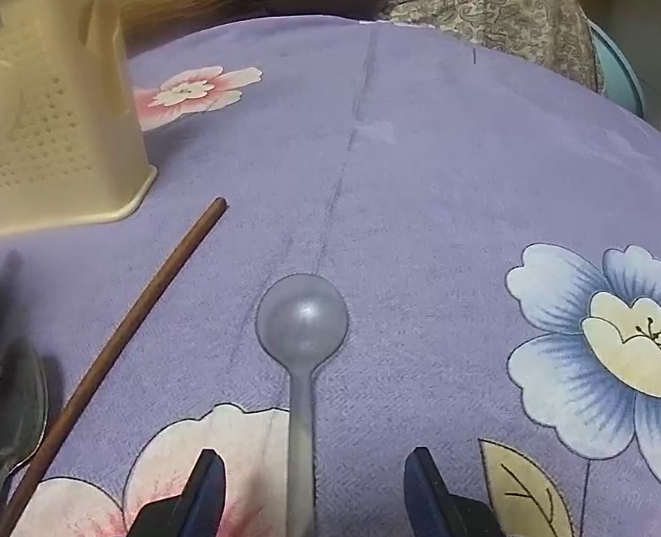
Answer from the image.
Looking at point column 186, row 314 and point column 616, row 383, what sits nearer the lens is point column 616, row 383.
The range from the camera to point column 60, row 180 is 0.248 m.
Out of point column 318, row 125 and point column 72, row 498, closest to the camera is point column 72, row 498.
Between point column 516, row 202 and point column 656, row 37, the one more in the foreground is point column 516, row 202.
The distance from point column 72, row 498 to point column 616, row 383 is 0.210 m.
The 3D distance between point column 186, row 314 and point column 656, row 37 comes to 1.190 m.
